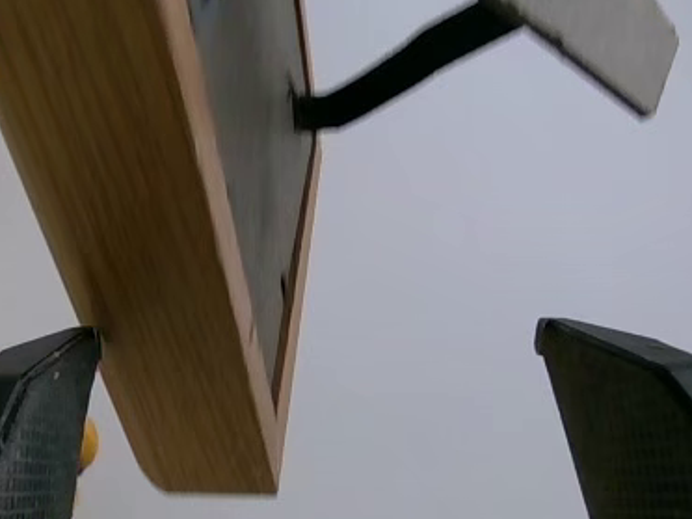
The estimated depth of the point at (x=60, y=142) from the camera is 8.8 cm.
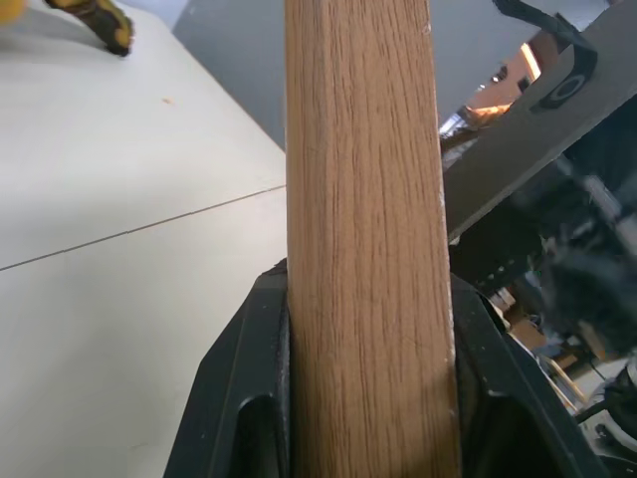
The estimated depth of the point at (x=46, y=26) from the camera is 40.8 cm.
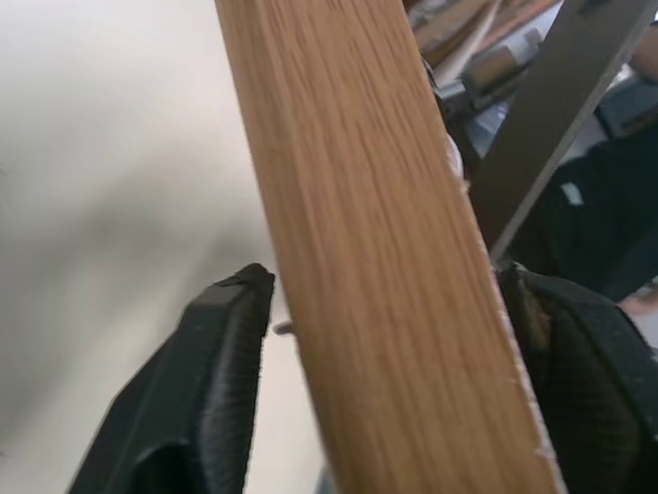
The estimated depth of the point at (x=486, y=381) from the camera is 7.1 cm.
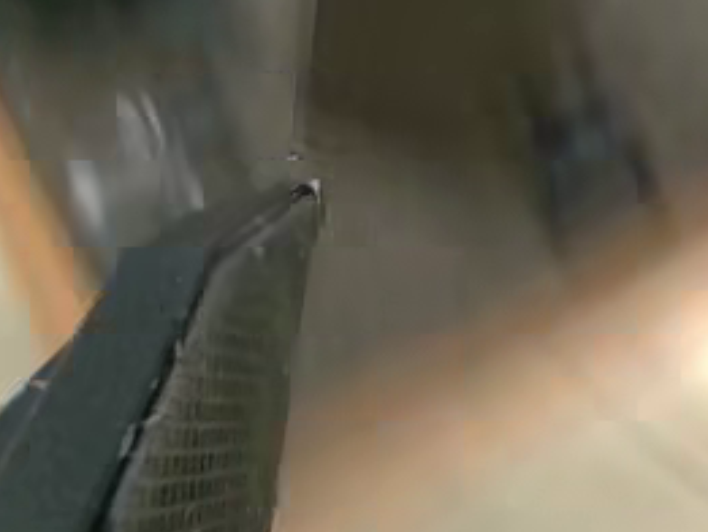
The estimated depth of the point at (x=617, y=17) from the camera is 19.8 cm.
